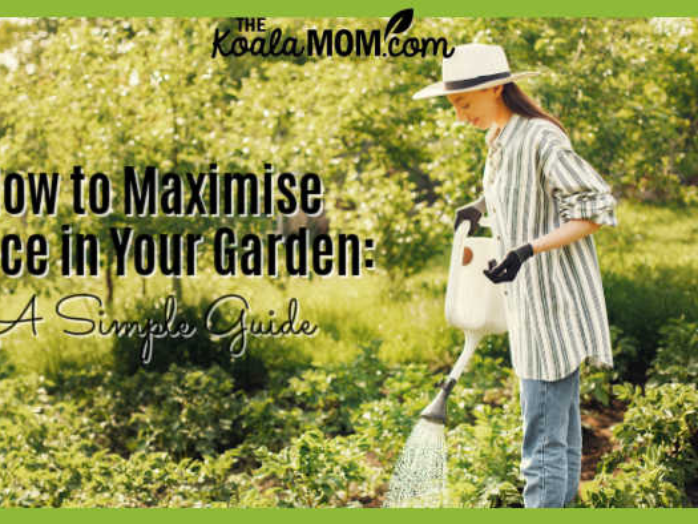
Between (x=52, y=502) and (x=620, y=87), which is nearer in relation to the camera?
(x=52, y=502)

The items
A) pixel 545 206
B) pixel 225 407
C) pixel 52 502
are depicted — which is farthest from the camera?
pixel 225 407

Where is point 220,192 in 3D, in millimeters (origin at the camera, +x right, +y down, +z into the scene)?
(-763, -413, 5202)

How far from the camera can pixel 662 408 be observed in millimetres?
3760

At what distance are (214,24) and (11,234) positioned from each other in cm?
177

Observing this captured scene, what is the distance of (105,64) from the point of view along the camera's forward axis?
5.34 meters

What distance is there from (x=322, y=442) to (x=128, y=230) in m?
2.03

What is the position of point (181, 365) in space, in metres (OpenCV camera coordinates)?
(-0.98, 0.60, 5.16)

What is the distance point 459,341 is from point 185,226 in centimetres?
174

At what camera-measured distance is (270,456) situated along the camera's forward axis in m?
3.62

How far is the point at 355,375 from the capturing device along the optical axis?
4.64 m

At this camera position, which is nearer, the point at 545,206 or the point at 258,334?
the point at 545,206

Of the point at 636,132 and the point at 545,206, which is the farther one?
the point at 636,132

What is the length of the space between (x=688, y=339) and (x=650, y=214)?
233 centimetres

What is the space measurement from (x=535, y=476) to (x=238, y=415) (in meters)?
2.06

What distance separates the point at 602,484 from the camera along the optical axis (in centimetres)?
357

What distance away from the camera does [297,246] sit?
498 centimetres

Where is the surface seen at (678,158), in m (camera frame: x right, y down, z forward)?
(2.12, -0.66, 5.71)

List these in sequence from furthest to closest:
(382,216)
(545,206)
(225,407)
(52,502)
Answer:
(382,216), (225,407), (52,502), (545,206)

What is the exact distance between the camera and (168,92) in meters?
5.24

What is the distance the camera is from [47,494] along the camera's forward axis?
11.9 feet

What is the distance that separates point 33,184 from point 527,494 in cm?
345

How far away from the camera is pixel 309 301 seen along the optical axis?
5.72 meters
